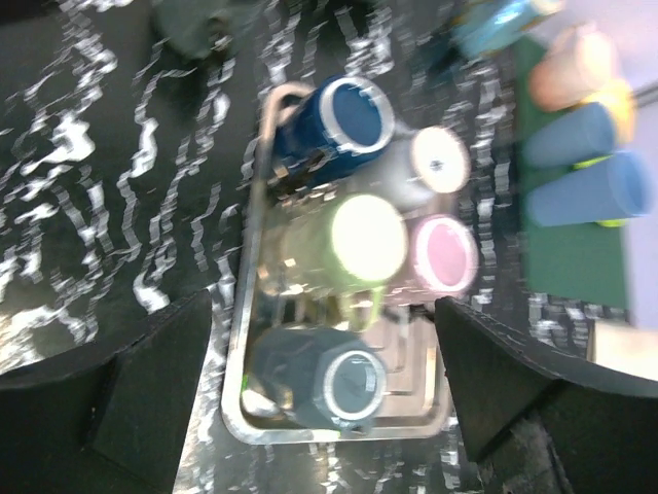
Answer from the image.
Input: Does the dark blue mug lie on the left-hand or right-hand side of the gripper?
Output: right
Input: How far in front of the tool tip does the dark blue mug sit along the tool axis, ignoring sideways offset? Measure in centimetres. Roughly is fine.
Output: 22
